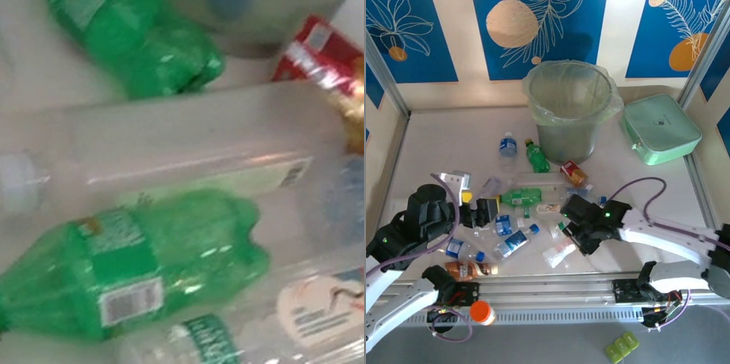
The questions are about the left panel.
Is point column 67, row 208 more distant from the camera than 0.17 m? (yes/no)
Yes
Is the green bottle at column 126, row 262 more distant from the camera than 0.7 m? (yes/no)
No
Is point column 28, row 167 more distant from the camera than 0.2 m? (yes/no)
Yes
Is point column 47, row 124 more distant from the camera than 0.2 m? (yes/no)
Yes
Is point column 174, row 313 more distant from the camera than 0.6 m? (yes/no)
No
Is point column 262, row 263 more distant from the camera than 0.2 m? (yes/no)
Yes
